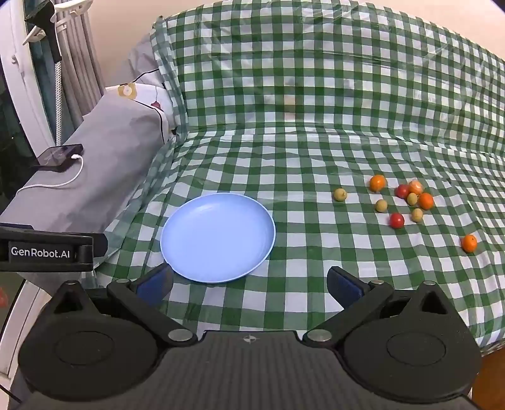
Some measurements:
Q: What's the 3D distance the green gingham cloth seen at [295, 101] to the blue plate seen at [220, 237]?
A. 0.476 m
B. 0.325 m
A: A
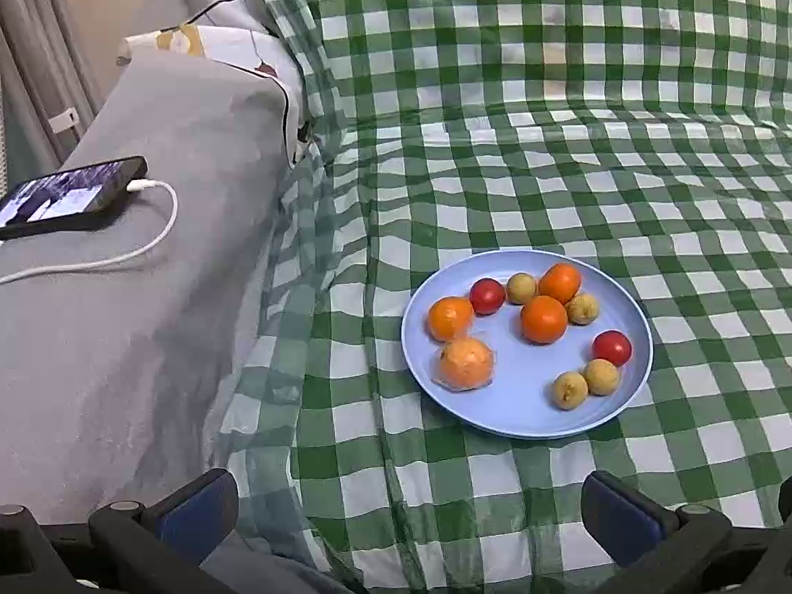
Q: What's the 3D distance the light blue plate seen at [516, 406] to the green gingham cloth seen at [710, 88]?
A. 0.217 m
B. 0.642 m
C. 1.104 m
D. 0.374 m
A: B
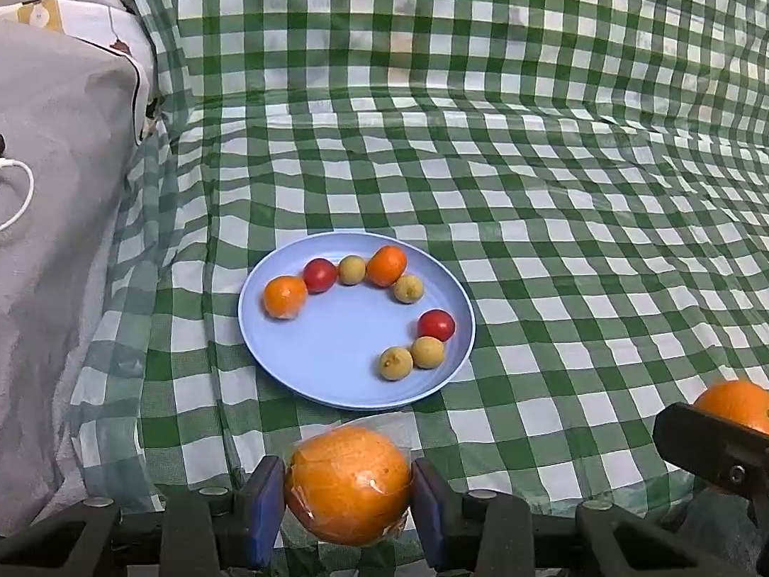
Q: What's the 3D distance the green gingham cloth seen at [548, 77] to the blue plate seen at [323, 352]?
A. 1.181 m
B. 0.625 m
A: B
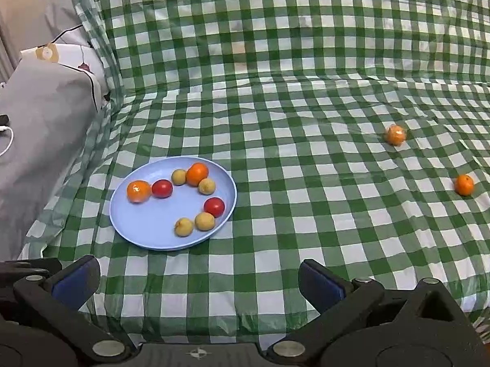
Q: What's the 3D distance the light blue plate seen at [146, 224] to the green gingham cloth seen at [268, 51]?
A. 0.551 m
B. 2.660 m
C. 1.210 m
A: A
